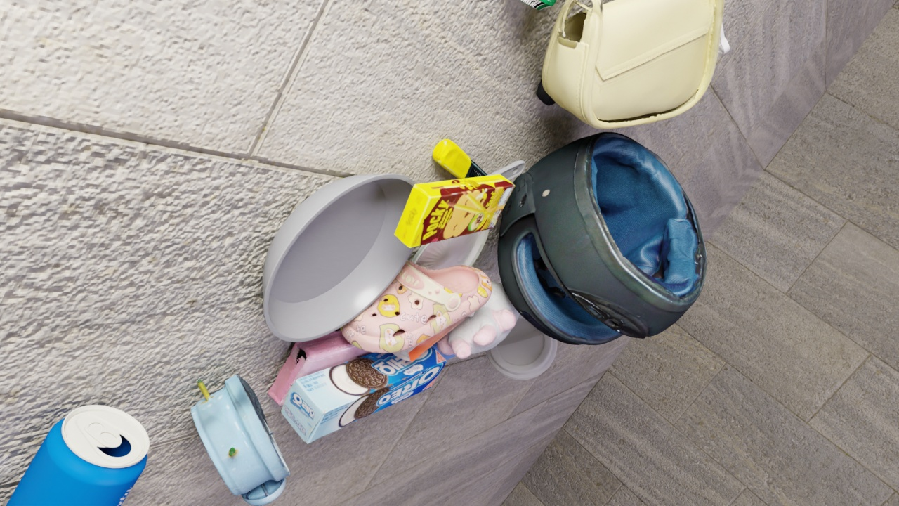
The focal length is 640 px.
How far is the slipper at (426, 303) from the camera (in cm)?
76.2
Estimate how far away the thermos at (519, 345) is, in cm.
124.9
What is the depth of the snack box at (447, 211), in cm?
68.0
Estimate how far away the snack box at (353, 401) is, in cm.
79.4
